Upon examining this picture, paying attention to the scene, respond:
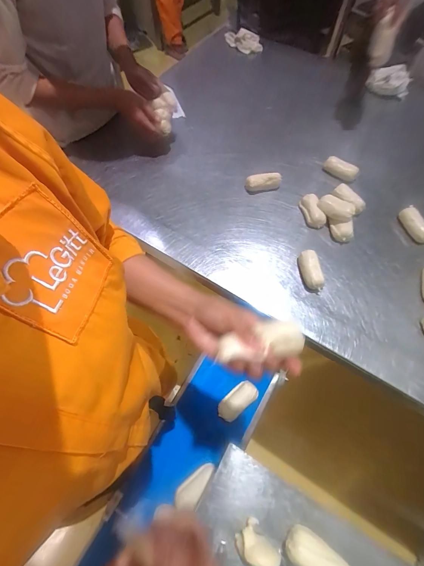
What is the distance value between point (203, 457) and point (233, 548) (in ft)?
0.62

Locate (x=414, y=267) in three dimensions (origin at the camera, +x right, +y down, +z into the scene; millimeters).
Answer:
(449, -34, 596)

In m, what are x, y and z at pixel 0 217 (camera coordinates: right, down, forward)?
(-0.138, -0.042, 0.172)

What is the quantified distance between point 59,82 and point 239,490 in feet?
3.08

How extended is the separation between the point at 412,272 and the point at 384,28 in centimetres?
54.8

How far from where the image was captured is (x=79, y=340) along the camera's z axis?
0.652 ft

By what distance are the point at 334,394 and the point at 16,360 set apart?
134.8cm

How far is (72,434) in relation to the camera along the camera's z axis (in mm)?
191

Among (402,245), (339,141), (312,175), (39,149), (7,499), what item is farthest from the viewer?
(339,141)

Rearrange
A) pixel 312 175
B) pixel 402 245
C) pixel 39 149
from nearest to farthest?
pixel 39 149, pixel 402 245, pixel 312 175

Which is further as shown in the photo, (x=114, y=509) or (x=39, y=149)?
(x=114, y=509)

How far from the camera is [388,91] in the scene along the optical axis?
84.4 cm

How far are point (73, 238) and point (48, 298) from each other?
5.4 centimetres

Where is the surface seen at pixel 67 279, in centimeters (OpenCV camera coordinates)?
(-10.9, -0.2, 20.1)

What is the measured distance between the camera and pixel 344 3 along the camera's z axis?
1.10 m

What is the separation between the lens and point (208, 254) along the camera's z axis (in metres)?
0.63

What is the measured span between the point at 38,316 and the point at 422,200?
44.61 inches

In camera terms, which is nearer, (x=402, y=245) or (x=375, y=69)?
(x=402, y=245)

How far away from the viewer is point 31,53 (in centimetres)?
62.9

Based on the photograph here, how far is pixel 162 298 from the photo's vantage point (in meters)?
0.36

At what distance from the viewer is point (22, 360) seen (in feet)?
0.55

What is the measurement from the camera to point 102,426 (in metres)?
0.21

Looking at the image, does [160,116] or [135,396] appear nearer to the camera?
[135,396]
